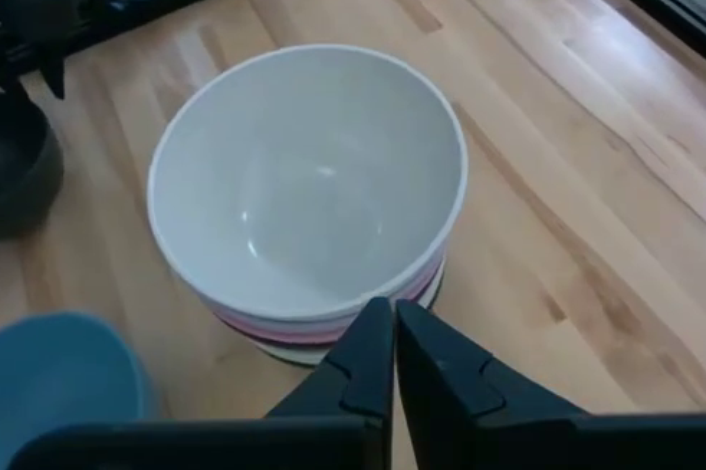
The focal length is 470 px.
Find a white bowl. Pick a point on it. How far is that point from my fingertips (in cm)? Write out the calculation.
Where the fingertips would meet: at (403, 318), depth ≈ 10.9 cm
White bowl: at (306, 184), depth ≈ 27.7 cm
Ahead = object depth - fingertip depth = 27.7 - 10.9 = 16.8 cm
Right of the fingertips ≈ -4.1 cm
Down from the fingertips ≈ -5.0 cm
Total distance = sqrt(ahead^2 + right^2 + down^2) = sqrt(16.8^2 + (-4.1)^2 + (-5.0)^2) = 18.0 cm
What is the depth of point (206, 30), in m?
0.542
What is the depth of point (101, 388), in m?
0.344
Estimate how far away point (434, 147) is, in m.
0.233
